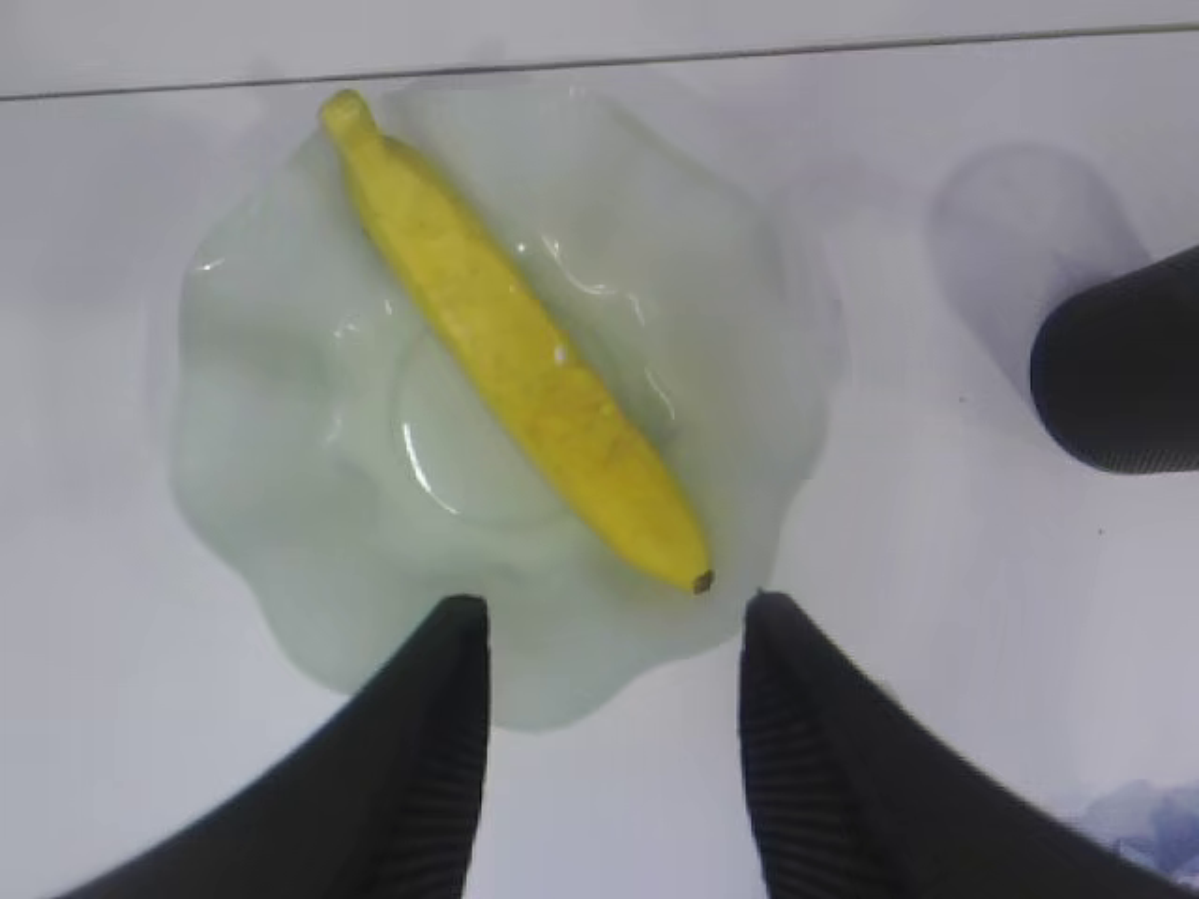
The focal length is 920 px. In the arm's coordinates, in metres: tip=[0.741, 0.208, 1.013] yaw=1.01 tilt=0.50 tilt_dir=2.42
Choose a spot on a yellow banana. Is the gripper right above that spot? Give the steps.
Yellow banana: at (555, 407)
Going straight down, the gripper lands at: (556, 574)
Error right in the picture ≈ -0.003 m
Error up in the picture ≈ 0.059 m
Picture right, in the arm's axes = (cos(yaw), sin(yaw)) = (cos(1.01), sin(1.01)) = (0.532, 0.847)
Picture up, in the arm's axes = (-sin(yaw), cos(yaw)) = (-0.847, 0.532)
Move = error right · picture right + error up · picture up = -0.003 · (0.532, 0.847) + 0.059 · (-0.847, 0.532) = (-0.052, 0.029) m
Goal = tip + move = (0.741, 0.208) + (-0.052, 0.029) = (0.689, 0.237) m
Distance to move = √((-0.052)² + 0.029²) = 0.060 m
Lined up (within 0.02 m)? 0.060 ≥ 0.02, so no
